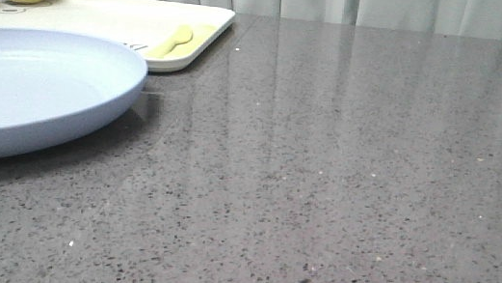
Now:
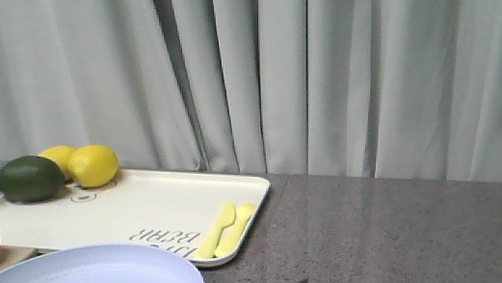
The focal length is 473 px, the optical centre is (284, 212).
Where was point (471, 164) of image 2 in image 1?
[463, 16]
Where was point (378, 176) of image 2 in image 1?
[359, 24]
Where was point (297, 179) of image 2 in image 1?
[266, 19]
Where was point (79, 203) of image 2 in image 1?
[5, 13]
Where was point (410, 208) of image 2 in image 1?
[394, 50]
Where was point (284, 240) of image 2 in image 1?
[249, 60]
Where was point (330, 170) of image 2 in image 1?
[305, 13]
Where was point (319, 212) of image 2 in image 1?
[291, 44]
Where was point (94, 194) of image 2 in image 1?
[23, 9]
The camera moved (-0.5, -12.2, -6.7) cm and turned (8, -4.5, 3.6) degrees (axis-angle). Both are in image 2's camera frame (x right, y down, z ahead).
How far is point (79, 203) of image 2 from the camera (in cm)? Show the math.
Match in image 1: (5, 13)
Lens distortion: small
Without the rotation = (5, 13) rotated by (-8, 4.5, -3.6) degrees = (55, 108)
Shift in y = 108 - 203 = -95 px
Pixels from centre = 108 - 212 = -104 px
Depth = (focal length × move down - pixels from centre × move ahead) / shift = (473 × (-12.2) - (-104) × (-6.7)) / (-95) = (-5770.6 - 696.8) / (-95) = -6467.4 / (-95) = 68.1 cm
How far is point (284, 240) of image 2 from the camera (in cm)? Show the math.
Match in image 1: (249, 60)
Lens distortion: small
Without the rotation = (249, 60) rotated by (-8, 4.5, -3.6) degrees = (280, 132)
Shift in y = 132 - 240 = -108 px
Pixels from centre = 132 - 212 = -80 px
Depth = (focal length × move down - pixels from centre × move ahead) / shift = (473 × (-12.2) - (-80) × (-6.7)) / (-108) = (-5770.6 - 536) / (-108) = -6306.6 / (-108) = 58.4 cm
